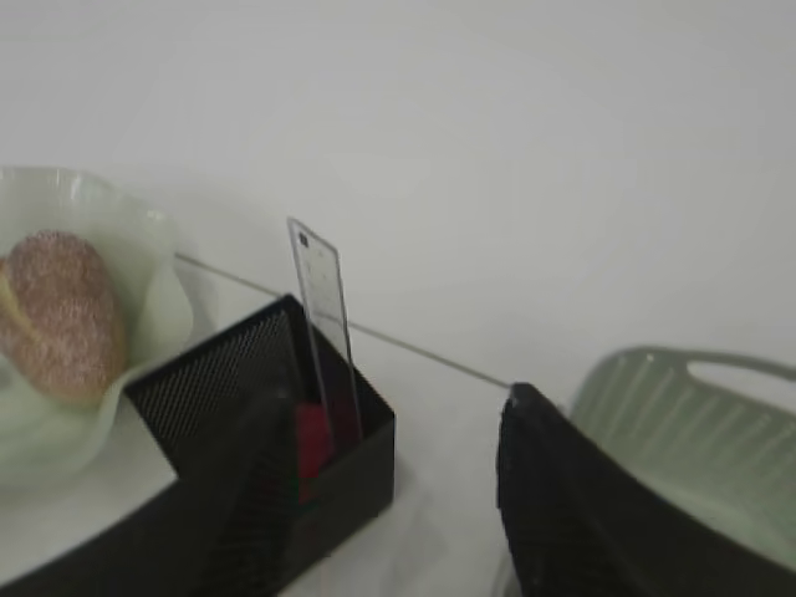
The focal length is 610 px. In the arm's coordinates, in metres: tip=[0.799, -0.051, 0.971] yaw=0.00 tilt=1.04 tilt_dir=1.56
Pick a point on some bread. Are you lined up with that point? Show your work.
Bread: at (62, 326)
Where the gripper would land if it went straight down: (382, 577)
Gap right in the image ~ -0.155 m
Gap up in the image ~ 0.106 m
Image right, in the arm's axes = (cos(yaw), sin(yaw)) = (cos(0.00), sin(0.00)) = (1.000, 0.000)
Image up, in the arm's axes = (-sin(yaw), cos(yaw)) = (0.000, 1.000)
Move = gap right * image right + gap up * image up = -0.155 * (1.000, 0.000) + 0.106 * (0.000, 1.000) = (-0.155, 0.106) m
Goal = tip + move = (0.799, -0.051) + (-0.155, 0.106) = (0.644, 0.055) m
Distance to move = sqrt((-0.155)**2 + 0.106**2) = 0.188 m
Lined up (within 0.02 m)? 0.188 >= 0.02, so no
